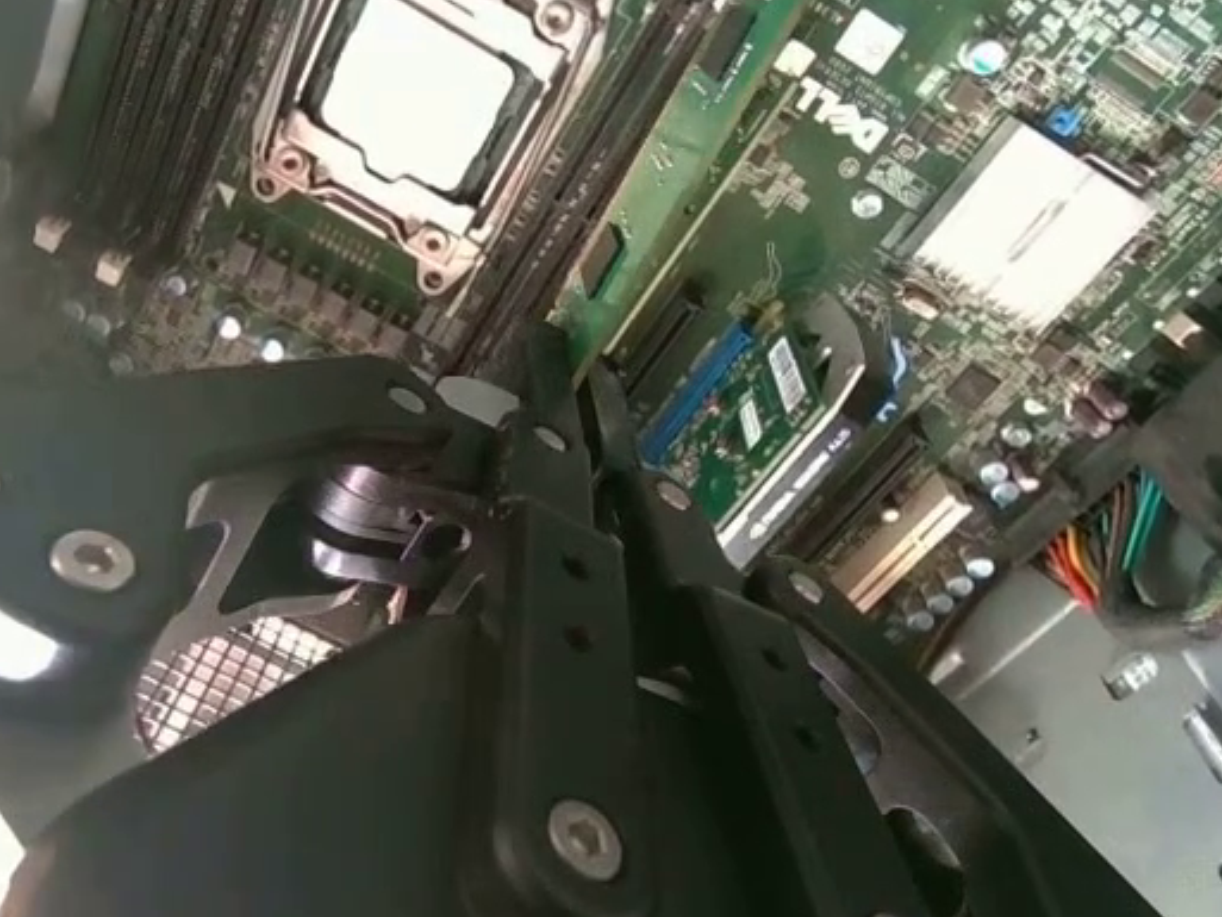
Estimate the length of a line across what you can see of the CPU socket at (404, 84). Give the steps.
Actual size ~ 7.8 cm
Edges: (287, 37), (554, 145)
Size in the image = sqrt((554 - 287)**2 + (145 - 37)**2) = 288 px
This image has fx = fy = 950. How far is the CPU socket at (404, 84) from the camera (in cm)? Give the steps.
Distance from the camera = focal length * actual size / size in the image = 950 * 7.8 / 288 = 25.7 cm
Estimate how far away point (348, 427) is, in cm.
10.8
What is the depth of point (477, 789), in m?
0.070
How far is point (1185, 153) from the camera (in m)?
0.241
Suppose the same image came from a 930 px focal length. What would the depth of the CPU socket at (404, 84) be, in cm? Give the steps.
Distance from the camera = focal length * actual size / size in the image = 930 * 7.8 / 288 = 25.2 cm
